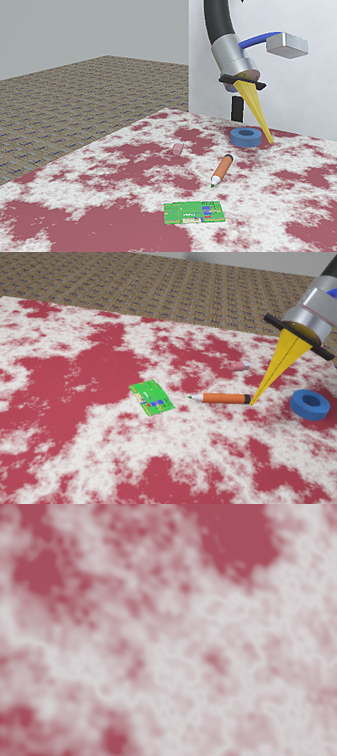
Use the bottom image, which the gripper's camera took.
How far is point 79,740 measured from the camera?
0.214m

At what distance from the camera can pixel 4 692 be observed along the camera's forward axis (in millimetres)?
210

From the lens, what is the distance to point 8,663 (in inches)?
8.43

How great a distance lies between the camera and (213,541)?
264 millimetres

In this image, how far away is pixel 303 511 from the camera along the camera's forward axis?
0.288 metres

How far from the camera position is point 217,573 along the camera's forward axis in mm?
259
